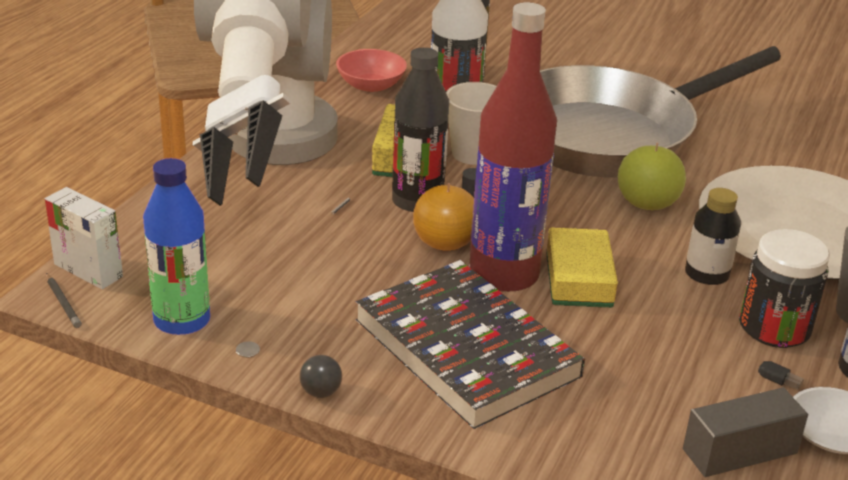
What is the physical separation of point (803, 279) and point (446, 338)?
34.8 cm

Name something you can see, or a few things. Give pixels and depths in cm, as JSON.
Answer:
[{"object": "pencil", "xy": [63, 301], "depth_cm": 124.1}, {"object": "bottle", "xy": [714, 238], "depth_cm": 129.4}]

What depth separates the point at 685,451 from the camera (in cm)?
110.7

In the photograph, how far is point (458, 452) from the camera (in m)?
1.097

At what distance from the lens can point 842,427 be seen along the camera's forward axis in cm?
114.0

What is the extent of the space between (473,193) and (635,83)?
367 mm

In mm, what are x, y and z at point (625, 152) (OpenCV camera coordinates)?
(252, -109, 1550)

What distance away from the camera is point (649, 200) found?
4.634 feet

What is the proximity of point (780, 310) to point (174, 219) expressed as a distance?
0.588 m

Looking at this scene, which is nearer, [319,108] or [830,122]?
[319,108]

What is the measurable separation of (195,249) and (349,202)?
295 millimetres

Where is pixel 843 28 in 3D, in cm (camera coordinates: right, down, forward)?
(64.6, -32.6, 191.1)

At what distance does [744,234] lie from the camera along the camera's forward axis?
4.589ft

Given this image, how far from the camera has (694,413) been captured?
1080 millimetres

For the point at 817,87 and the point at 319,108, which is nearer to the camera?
the point at 319,108

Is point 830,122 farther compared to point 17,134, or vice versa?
point 17,134

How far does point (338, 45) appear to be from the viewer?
1783 mm

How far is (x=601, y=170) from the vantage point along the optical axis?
1492mm
